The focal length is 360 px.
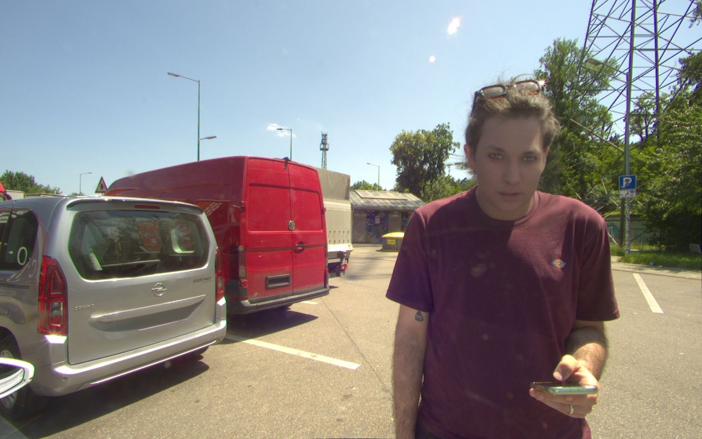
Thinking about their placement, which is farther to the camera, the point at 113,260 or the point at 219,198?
the point at 219,198

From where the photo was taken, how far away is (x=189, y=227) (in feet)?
12.6

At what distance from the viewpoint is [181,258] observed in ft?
12.6

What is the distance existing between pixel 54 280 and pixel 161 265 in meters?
0.80

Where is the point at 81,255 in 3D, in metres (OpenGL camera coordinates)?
(-2.13, -0.22, -2.84)

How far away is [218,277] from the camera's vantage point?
3.82 metres

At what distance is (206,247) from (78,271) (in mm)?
1183

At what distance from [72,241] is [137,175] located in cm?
463

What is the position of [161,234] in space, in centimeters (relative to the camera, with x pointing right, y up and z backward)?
(-205, -9, -387)

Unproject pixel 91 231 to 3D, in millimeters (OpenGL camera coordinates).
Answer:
(-2256, -40, -3117)

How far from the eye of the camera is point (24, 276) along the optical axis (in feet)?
9.03

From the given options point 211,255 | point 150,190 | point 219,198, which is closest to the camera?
point 211,255

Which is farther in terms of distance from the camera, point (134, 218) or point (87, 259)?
point (134, 218)

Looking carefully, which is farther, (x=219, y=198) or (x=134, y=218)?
(x=219, y=198)

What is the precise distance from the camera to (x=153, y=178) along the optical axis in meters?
6.45

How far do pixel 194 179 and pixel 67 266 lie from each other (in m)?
3.05

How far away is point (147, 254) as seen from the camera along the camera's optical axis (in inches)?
128

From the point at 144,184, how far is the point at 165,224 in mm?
3121

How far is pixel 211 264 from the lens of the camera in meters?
3.89

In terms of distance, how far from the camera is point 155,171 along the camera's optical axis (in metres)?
6.40

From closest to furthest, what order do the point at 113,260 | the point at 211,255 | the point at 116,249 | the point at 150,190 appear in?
the point at 116,249
the point at 113,260
the point at 211,255
the point at 150,190

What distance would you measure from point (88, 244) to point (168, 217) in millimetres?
700

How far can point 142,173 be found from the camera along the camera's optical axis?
6.75 metres
